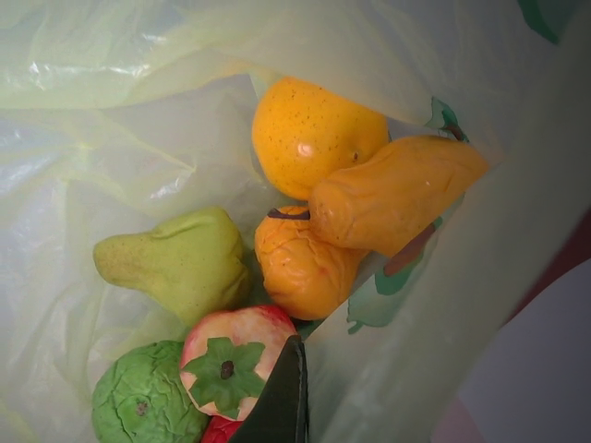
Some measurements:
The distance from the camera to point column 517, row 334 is 20.4 centimetres.
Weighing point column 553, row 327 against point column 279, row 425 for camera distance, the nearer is point column 279, row 425.
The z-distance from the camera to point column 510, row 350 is 20.4 centimetres.
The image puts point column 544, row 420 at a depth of 19.3 centimetres.
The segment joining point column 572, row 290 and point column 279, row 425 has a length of 21.7 centimetres.
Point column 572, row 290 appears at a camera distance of 20.3 centimetres.
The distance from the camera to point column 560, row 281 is 20.5 centimetres.
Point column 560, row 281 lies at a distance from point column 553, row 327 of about 2.7 centimetres.
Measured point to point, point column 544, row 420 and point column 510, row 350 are 3.8 centimetres apart.
